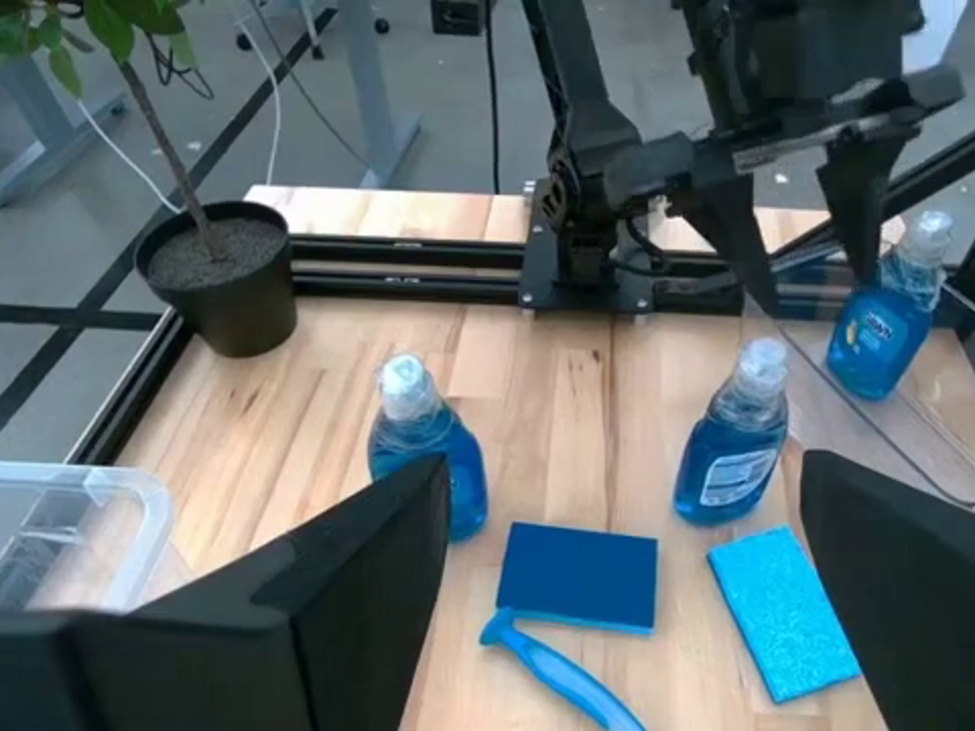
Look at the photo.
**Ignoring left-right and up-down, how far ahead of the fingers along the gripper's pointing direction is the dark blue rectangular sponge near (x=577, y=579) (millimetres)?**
272 mm

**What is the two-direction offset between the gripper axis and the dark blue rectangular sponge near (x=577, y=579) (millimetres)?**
7 mm to the left / 227 mm down

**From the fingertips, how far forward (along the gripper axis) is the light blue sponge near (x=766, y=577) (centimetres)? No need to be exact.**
27 cm

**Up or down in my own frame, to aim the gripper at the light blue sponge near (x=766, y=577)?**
Down

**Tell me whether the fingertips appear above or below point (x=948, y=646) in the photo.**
Above

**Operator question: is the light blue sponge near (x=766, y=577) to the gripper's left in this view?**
Nope

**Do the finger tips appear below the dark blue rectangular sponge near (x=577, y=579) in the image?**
Nope

